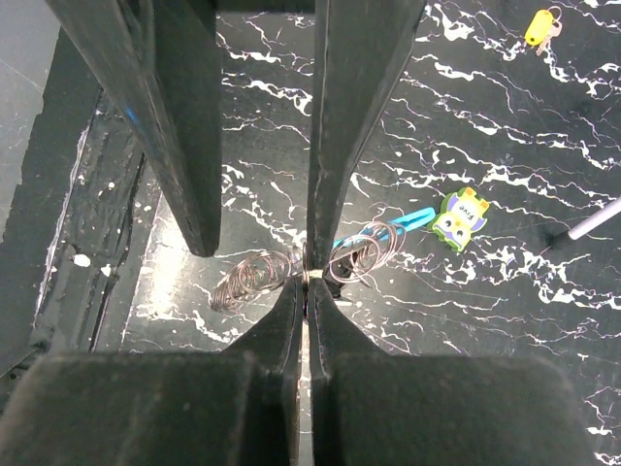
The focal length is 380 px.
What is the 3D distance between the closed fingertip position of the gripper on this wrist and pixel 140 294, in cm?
34.6

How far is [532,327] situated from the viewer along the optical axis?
490mm

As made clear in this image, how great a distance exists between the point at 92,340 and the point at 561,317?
58.2 centimetres

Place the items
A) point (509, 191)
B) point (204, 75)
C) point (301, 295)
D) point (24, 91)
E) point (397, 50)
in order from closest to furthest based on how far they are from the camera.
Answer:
1. point (397, 50)
2. point (204, 75)
3. point (301, 295)
4. point (24, 91)
5. point (509, 191)

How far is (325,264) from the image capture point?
0.113 metres

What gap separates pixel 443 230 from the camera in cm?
45.5

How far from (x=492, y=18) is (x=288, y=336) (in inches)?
21.52

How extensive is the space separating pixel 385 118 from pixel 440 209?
13.0 centimetres

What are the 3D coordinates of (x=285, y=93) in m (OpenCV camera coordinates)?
(-0.030, -0.169, 0.449)

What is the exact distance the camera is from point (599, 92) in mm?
498

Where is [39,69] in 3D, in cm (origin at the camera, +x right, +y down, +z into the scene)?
(-30.2, -18.6, 41.7)

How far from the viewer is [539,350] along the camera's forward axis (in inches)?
19.36

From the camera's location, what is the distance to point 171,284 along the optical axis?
1.431 feet

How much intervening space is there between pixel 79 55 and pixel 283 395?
507 millimetres

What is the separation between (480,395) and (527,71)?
1.879 feet

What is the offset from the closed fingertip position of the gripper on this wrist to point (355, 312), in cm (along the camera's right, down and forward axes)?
(5.6, 7.1, 31.3)

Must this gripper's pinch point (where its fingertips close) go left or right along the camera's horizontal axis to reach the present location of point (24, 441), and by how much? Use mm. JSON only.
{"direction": "left", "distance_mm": 20}

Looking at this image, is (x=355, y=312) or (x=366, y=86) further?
(x=355, y=312)

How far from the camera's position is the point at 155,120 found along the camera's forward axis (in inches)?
3.31

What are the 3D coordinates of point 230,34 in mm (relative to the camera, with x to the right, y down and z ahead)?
(-94, -236, 441)

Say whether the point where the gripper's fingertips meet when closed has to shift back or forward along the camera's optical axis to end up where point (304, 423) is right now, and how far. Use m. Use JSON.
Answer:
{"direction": "back", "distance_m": 0.057}

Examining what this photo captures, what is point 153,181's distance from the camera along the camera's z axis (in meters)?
0.440

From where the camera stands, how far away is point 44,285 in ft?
1.378

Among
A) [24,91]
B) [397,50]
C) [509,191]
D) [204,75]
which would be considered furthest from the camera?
[509,191]

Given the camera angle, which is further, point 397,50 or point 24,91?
point 24,91

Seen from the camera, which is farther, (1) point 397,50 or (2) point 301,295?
(2) point 301,295

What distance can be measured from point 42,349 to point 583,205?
0.686m
